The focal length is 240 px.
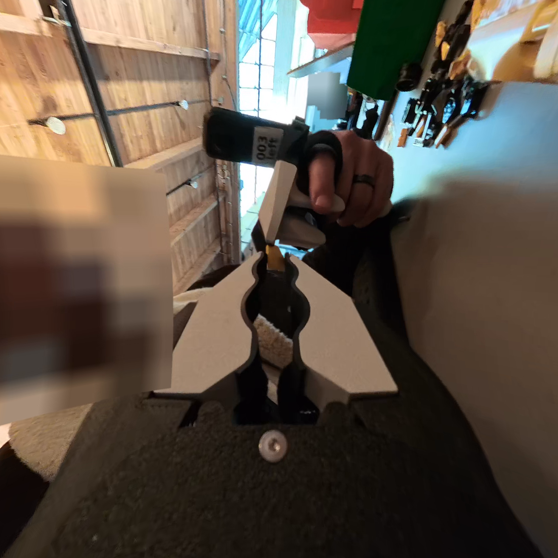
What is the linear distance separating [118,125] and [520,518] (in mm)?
4077

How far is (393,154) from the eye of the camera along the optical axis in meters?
0.403

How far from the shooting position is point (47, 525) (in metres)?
0.042

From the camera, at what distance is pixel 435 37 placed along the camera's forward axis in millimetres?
299

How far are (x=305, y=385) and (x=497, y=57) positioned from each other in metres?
0.129

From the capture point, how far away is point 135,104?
3.133 m

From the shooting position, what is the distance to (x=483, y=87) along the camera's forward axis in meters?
0.171

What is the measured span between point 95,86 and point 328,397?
10.592ft

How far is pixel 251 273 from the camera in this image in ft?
0.371

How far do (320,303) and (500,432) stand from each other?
92 mm

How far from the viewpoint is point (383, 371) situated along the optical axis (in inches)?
2.70

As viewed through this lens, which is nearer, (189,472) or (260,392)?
(189,472)

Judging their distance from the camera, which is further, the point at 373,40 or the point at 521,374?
the point at 373,40

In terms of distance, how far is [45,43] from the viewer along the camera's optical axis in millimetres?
2089

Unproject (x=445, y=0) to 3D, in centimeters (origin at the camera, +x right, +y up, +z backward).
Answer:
(21.5, 36.0, -31.4)

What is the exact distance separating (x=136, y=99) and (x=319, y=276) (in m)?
4.254

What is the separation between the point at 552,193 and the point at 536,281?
0.125 ft

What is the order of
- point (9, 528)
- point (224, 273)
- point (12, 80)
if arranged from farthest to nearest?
point (12, 80), point (224, 273), point (9, 528)

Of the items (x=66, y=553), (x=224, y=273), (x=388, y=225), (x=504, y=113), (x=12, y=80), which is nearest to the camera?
(x=66, y=553)

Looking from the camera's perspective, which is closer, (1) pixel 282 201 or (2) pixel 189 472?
(2) pixel 189 472

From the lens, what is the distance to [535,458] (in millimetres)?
84

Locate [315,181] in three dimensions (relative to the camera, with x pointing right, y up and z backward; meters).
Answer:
(0.026, 0.068, -0.170)

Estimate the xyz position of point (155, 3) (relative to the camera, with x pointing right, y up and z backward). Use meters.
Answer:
(-1.572, 3.499, -3.072)
